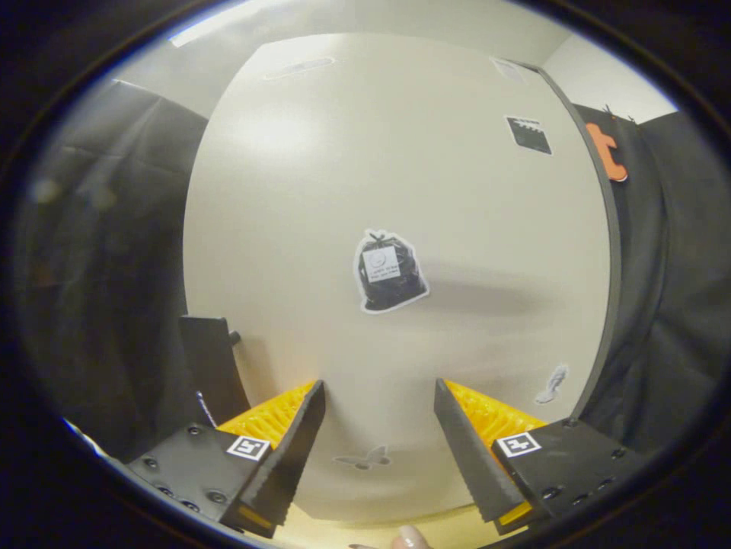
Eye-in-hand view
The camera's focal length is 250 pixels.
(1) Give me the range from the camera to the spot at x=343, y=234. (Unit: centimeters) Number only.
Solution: 13.0
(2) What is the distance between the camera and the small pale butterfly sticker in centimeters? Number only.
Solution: 13.6
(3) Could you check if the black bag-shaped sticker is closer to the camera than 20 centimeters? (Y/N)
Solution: Y
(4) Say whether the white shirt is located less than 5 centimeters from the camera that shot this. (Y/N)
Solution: not visible
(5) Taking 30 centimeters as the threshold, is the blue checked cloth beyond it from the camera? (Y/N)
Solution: blue checked cloth not visible
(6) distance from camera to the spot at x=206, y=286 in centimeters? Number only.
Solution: 13.3
